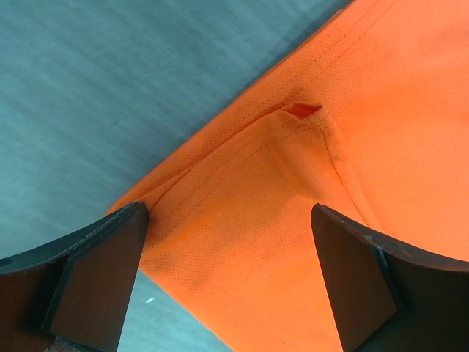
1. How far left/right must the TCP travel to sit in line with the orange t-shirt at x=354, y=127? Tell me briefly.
Roughly 0.073 m to the right.
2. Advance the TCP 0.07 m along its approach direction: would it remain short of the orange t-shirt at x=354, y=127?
Nope.
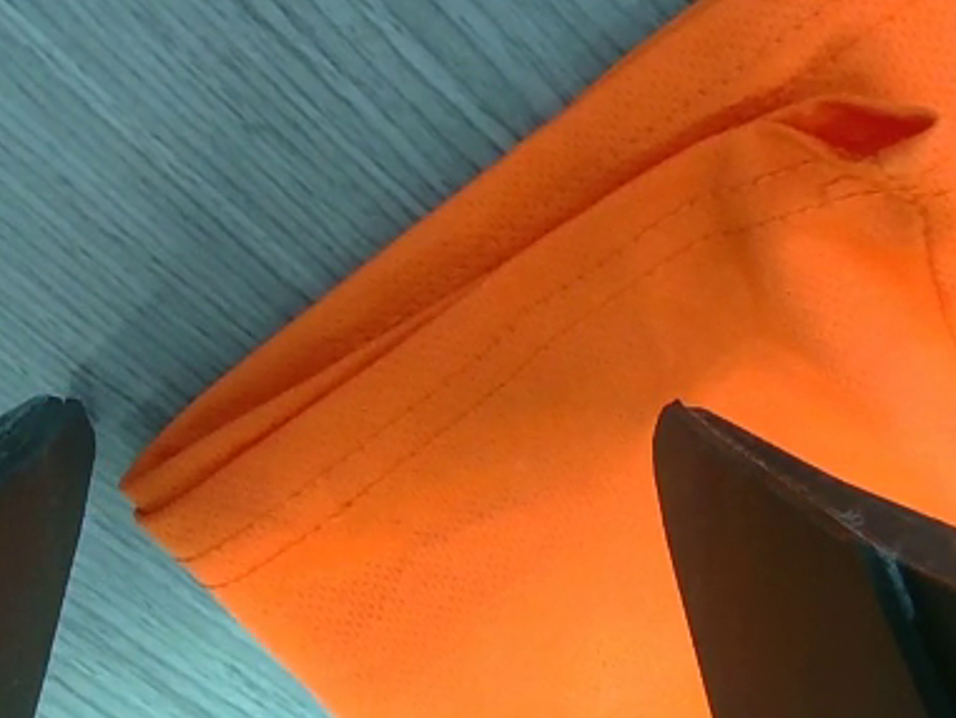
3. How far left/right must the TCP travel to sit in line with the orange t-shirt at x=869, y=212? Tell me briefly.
Roughly 0.077 m to the right.
